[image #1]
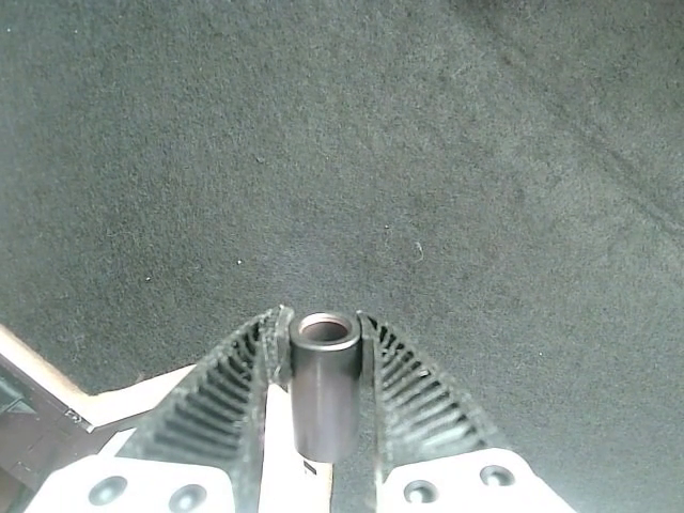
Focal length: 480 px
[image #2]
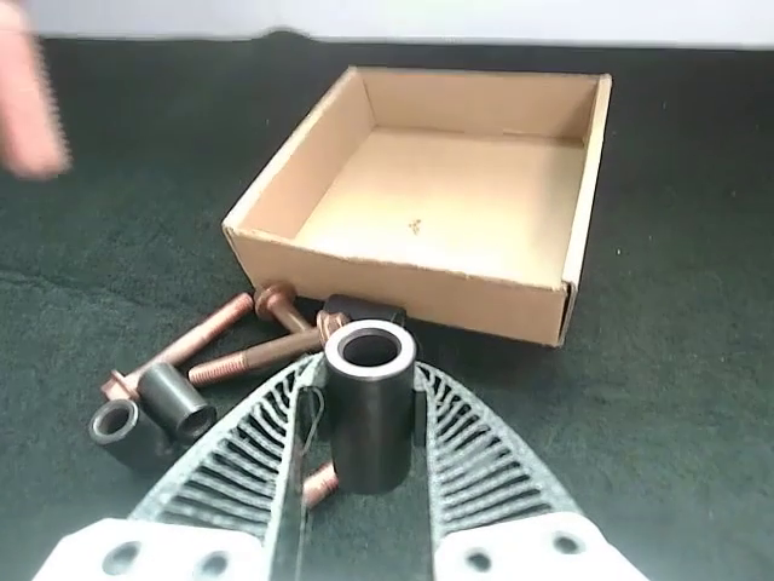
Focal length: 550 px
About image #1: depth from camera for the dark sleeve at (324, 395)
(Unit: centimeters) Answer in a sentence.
It's roughly 12.3 centimeters from the lens.
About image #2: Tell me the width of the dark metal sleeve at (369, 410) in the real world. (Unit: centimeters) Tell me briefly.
Around 1.9 centimeters across.
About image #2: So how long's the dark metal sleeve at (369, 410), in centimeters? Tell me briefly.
4.2 centimeters.
